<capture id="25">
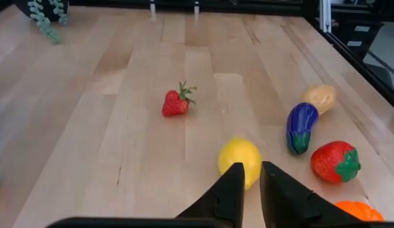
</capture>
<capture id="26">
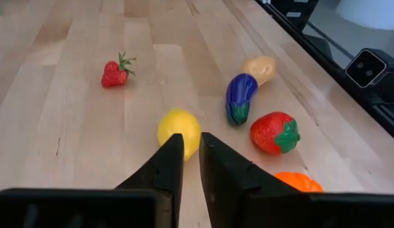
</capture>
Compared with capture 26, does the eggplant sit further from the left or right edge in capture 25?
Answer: left
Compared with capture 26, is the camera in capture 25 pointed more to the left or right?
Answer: left
